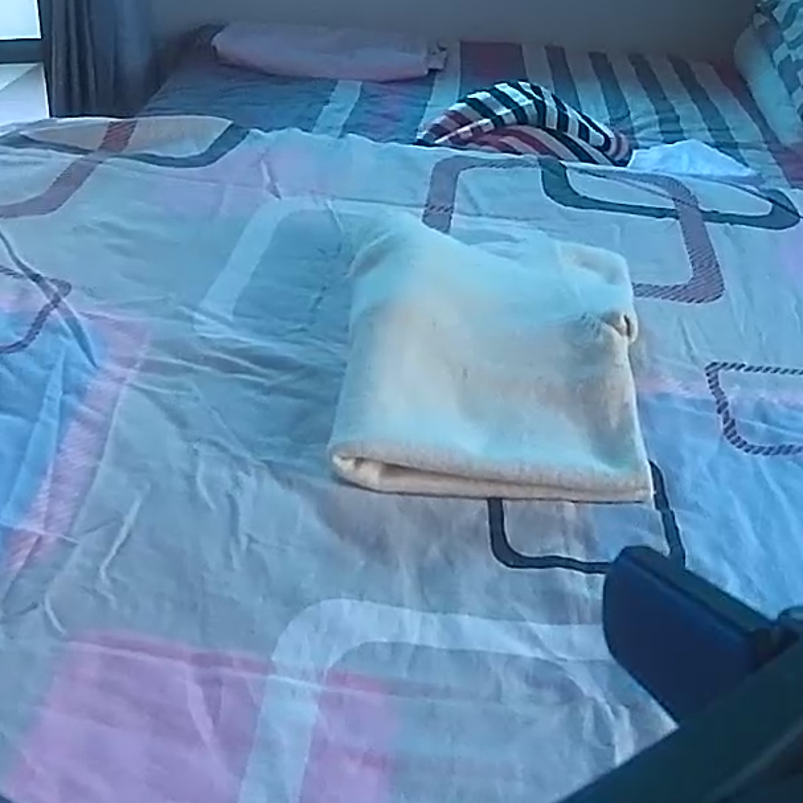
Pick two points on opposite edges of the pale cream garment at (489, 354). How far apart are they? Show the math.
Real size ≈ 17.6 cm
Opposite edges: (347, 348), (633, 362)
Size in the image = sqrt((633 - 347)^2 + (362 - 348)^2) = 286 px
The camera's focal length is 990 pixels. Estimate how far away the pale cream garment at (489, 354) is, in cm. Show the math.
Distance from the camera = focal length * real size / size in the image = 990 * 17.6 / 286 = 60.9 cm
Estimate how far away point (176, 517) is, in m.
0.515
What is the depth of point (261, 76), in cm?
211.0
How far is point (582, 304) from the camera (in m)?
0.630
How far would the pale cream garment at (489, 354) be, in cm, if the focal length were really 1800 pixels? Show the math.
Distance from the camera = focal length * real size / size in the image = 1800 * 17.6 / 286 = 110.8 cm
